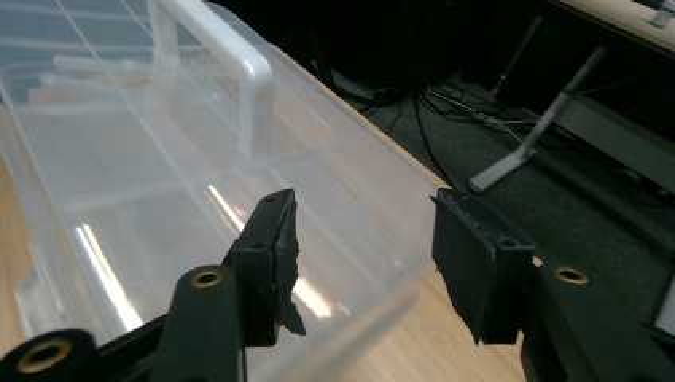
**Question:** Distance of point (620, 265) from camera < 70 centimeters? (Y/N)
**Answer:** N

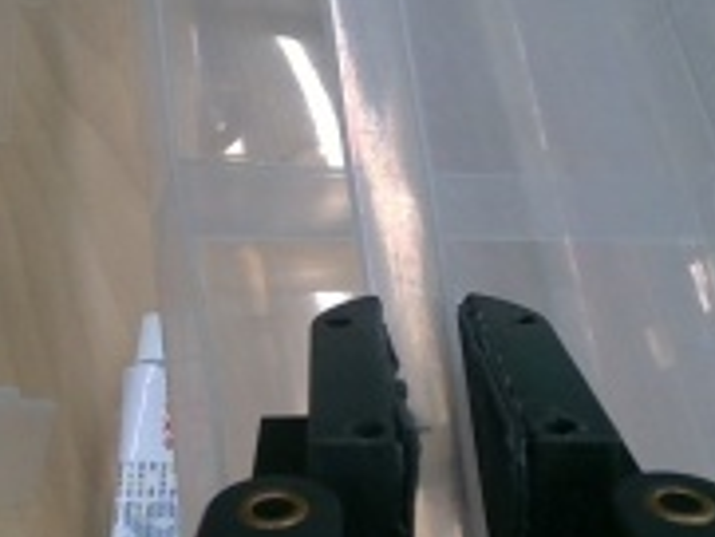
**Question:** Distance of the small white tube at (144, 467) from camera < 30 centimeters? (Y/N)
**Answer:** Y

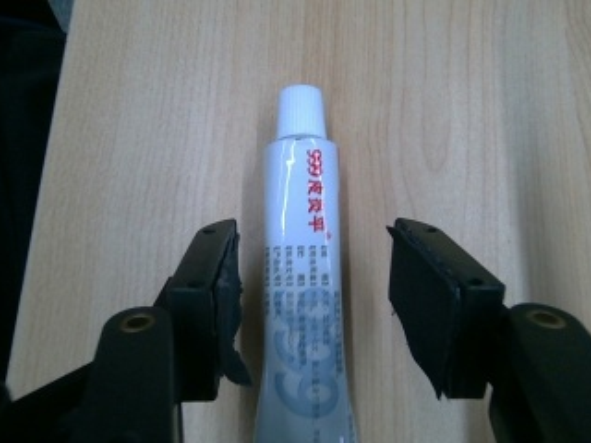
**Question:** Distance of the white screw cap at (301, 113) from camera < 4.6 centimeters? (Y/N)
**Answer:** N

